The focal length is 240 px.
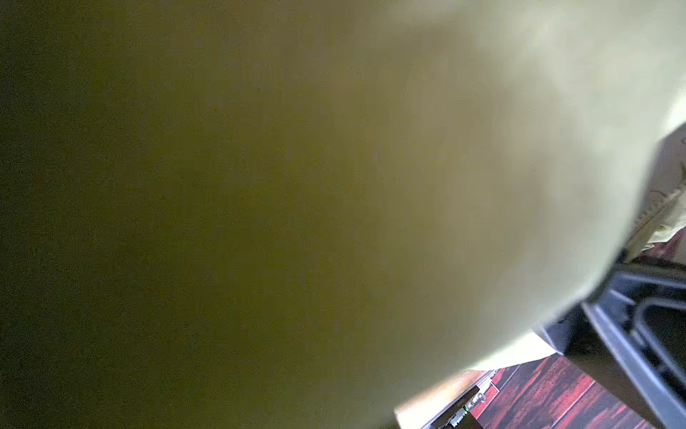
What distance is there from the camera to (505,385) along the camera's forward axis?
2.167ft

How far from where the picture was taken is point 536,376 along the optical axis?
614 mm

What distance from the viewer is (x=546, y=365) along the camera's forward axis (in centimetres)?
60.4

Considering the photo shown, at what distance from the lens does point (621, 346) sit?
0.252 feet

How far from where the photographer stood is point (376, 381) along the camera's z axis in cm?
6.2

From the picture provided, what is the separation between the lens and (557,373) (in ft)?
1.926

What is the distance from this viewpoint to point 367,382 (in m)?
0.071

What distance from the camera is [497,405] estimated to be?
669mm
